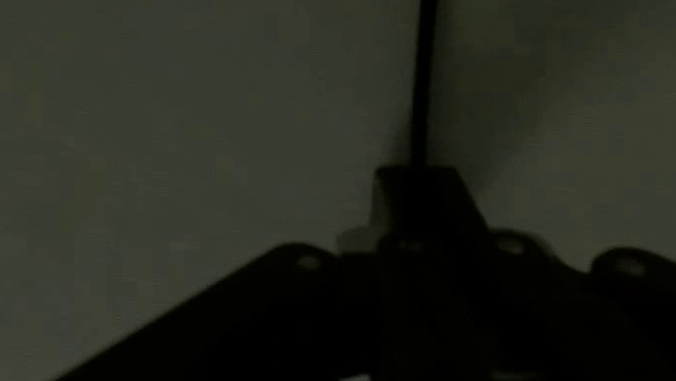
How far away does the surface at [268, 76] sit from the point where this was shot?
(A) 24 cm
(B) 36 cm
(C) 11 cm
(D) 17 cm
(D) 17 cm
Where along the depth axis is the surface at [6, 272], counting from the camera?
(A) 18 cm
(B) 7 cm
(C) 11 cm
(D) 4 cm
(A) 18 cm
What's the distance from my viewpoint to the surface at [261, 212]?
(A) 18 cm
(B) 10 cm
(A) 18 cm
Along the viewing direction, how far away is the surface at [500, 35]?
(A) 9 cm
(B) 32 cm
(C) 17 cm
(D) 60 cm
(C) 17 cm
